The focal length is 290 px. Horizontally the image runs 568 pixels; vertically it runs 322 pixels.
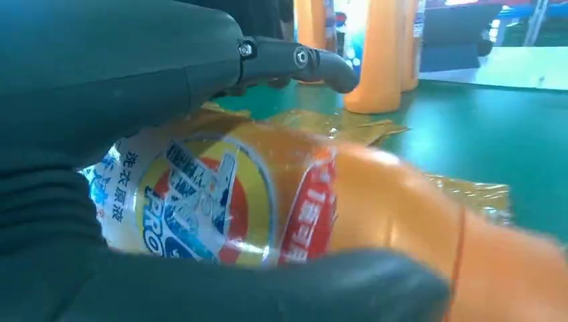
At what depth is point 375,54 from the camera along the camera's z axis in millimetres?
389

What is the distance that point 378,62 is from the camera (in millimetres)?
392

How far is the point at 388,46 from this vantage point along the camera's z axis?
386 mm

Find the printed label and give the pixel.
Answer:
[201, 201]

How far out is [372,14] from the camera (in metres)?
0.369
